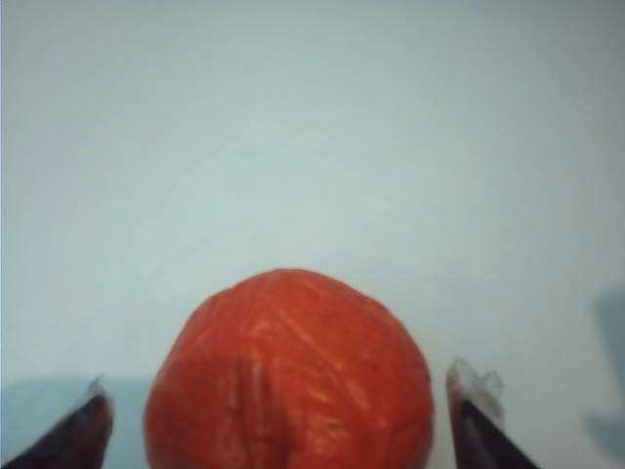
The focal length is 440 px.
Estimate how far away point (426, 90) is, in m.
0.31
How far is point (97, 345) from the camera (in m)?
0.15
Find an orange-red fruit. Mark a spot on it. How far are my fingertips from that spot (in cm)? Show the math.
Where the fingertips would meet: at (277, 413), depth ≈ 9.5 cm
Orange-red fruit: at (291, 371), depth ≈ 9.2 cm
Forward = object depth − fingertip depth = 9.2 − 9.5 = -0.3 cm
Right of the fingertips ≈ 0.3 cm
Down from the fingertips ≈ -1.0 cm
Total distance = √(forward² + right² + down²) = √((-0.3)² + 0.3² + (-1.0)²) = 1.1 cm
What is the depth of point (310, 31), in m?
0.32
